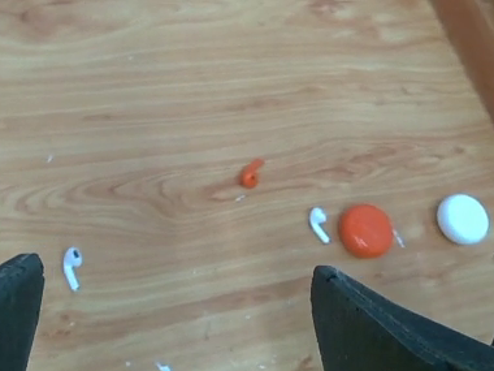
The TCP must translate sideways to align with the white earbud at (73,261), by 0.080 meters to the left.
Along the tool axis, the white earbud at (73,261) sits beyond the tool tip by 0.136 meters.
